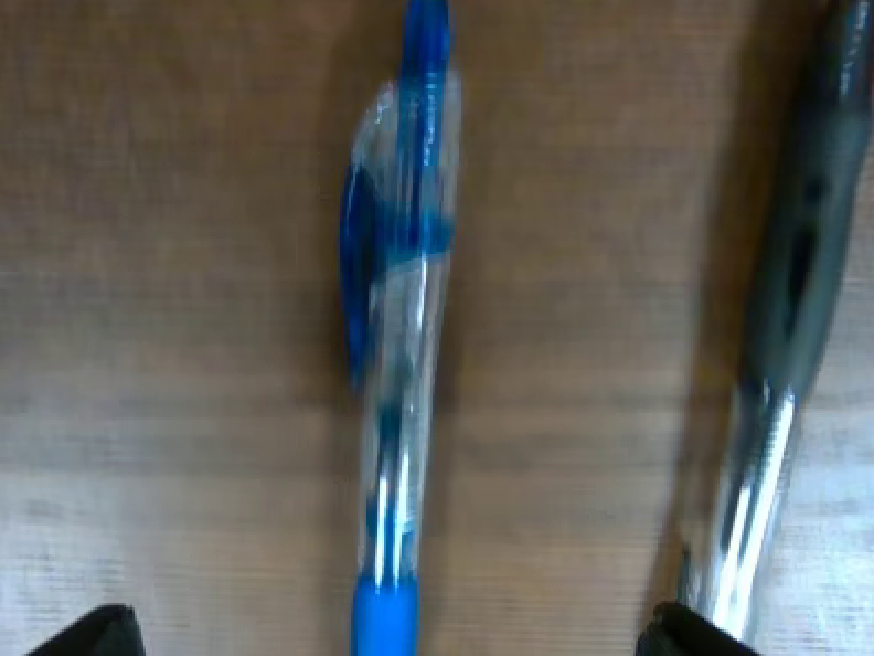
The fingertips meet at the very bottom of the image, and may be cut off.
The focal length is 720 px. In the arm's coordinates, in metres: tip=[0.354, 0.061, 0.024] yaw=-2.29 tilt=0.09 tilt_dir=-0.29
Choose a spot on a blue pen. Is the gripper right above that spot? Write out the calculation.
Blue pen: at (398, 197)
Where the gripper would land: (403, 538)
Offset right in the picture ≈ -0.001 m
Offset up in the picture ≈ 0.055 m
Picture right, in the arm's axes = (cos(yaw), sin(yaw)) = (cos(-2.29), sin(-2.29)) = (-0.659, -0.752)
Picture up, in the arm's axes = (-sin(yaw), cos(yaw)) = (0.752, -0.659)
Move = offset right × picture right + offset up × picture up = -0.001 × (-0.659, -0.752) + 0.055 × (0.752, -0.659) = (0.042, -0.035) m
New position = tip + move = (0.354, 0.061) + (0.042, -0.035) = (0.396, 0.026) m
Length of the move = √(0.042² + (-0.035)²) = 0.055 m
Lined up (within 0.02 m)? 0.055 ≥ 0.02, so no
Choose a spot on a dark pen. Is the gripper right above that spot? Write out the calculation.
Dark pen: at (830, 113)
Where the gripper would land: (403, 538)
Offset right in the picture ≈ 0.055 m
Offset up in the picture ≈ 0.067 m
Picture right, in the arm's axes = (cos(yaw), sin(yaw)) = (cos(-2.29), sin(-2.29)) = (-0.659, -0.752)
Picture up, in the arm's axes = (-sin(yaw), cos(yaw)) = (0.752, -0.659)
Move = offset right × picture right + offset up × picture up = 0.055 × (-0.659, -0.752) + 0.067 × (0.752, -0.659) = (0.014, -0.086) m
New position = tip + move = (0.354, 0.061) + (0.014, -0.086) = (0.368, -0.025) m
Length of the move = √(0.014² + (-0.086)²) = 0.087 m
Lined up (within 0.02 m)? 0.087 ≥ 0.02, so no
